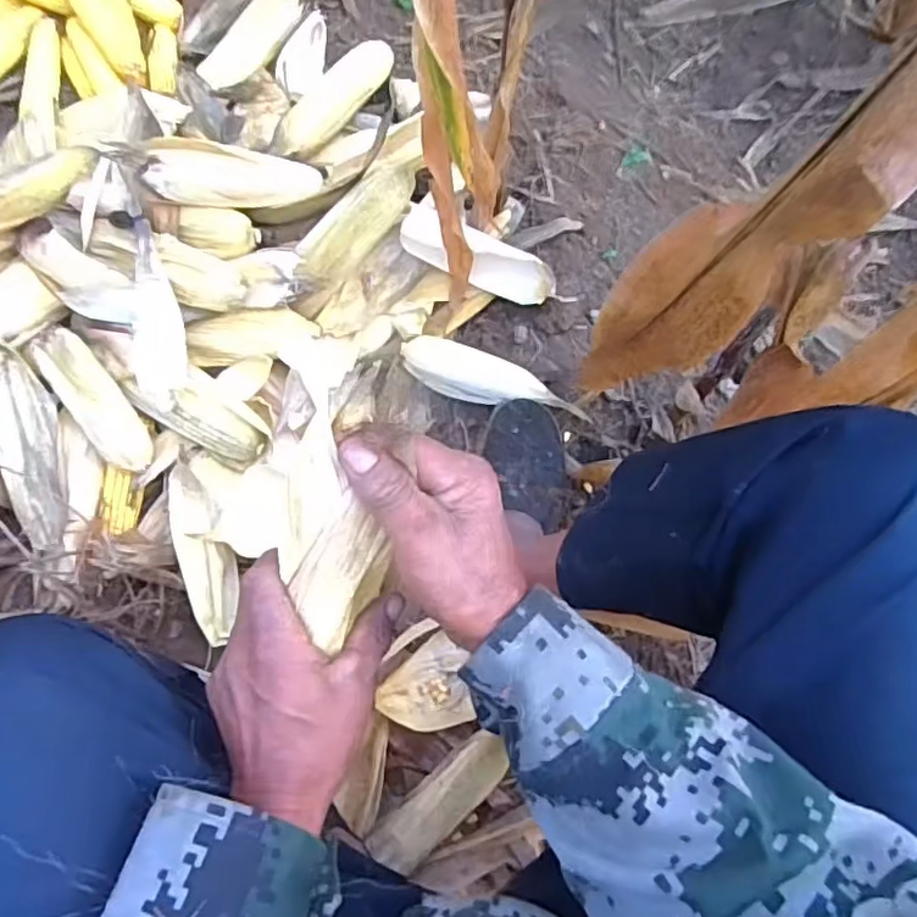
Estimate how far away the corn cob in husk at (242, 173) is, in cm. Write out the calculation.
Endpoints: (145, 167), (323, 185)
True size: about 21.4 cm
Size in the image = sqrt((323 - 145)^2 + (185 - 167)^2) = 179 px
Focal length: about 690 px
Distance from the camera = focal length * true size / size in the image = 690 * 21.4 / 179 = 82.5 cm
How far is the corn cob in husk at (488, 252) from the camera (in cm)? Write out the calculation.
Endpoints: (401, 222), (554, 295)
True size: about 21.6 cm
Size in the image = sqrt((554 - 401)^2 + (295 - 222)^2) = 170 px
Distance from the camera = focal length * true size / size in the image = 690 * 21.6 / 170 = 87.7 cm
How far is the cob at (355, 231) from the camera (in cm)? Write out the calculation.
Endpoints: (300, 279), (412, 168)
True size: about 19.4 cm
Size in the image = sqrt((412 - 300)^2 + (279 - 168)^2) = 158 px
Distance from the camera = focal length * true size / size in the image = 690 * 19.4 / 158 = 84.7 cm
